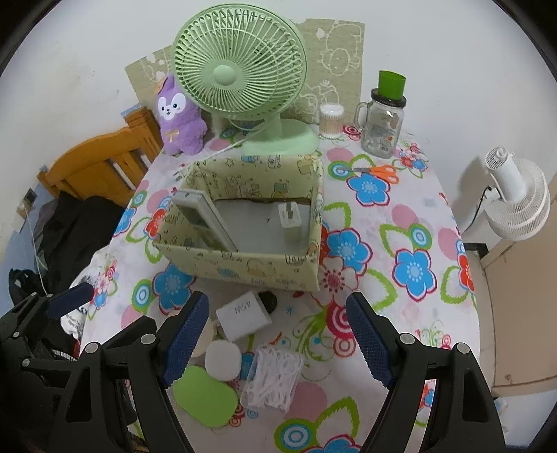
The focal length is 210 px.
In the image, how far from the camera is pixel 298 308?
27.1cm

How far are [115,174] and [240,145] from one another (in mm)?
589

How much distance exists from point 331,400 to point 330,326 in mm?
100

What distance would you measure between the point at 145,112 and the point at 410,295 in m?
0.726

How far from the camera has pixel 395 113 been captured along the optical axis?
30.7 cm

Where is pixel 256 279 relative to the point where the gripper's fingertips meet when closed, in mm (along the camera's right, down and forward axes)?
(-26, 13, 126)

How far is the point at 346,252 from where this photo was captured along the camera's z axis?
0.303 m

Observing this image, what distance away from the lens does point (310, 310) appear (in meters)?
0.268

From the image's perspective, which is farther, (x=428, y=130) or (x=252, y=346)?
(x=428, y=130)

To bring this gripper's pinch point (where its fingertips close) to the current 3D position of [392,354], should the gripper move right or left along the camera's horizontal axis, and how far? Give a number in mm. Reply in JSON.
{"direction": "right", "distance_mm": 43}

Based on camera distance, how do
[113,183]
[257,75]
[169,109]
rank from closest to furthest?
[257,75] → [169,109] → [113,183]

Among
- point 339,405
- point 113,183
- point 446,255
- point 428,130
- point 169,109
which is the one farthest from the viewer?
point 113,183

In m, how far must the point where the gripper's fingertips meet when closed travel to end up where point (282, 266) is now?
0.077

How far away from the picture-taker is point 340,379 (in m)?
0.215

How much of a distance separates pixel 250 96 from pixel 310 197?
182mm

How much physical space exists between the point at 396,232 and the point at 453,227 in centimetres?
13.4

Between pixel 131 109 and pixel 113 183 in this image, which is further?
pixel 113 183

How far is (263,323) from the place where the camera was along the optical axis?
23.8cm

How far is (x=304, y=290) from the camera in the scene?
0.260 metres

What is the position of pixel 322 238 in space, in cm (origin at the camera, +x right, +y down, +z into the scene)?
(6.9, 0.0, 32.2)

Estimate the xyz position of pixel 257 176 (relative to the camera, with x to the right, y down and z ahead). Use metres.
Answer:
(-0.029, -0.093, 0.308)

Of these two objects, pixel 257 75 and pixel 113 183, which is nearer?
pixel 257 75

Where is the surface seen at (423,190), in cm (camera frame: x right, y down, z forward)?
(29.3, -9.6, 34.7)

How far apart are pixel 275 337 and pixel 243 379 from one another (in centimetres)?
7.2

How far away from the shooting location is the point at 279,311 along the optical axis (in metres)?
0.273

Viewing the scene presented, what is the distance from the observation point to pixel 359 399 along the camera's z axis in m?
0.196

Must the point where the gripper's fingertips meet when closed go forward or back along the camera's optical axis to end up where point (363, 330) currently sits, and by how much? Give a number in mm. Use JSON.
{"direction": "back", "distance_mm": 39}
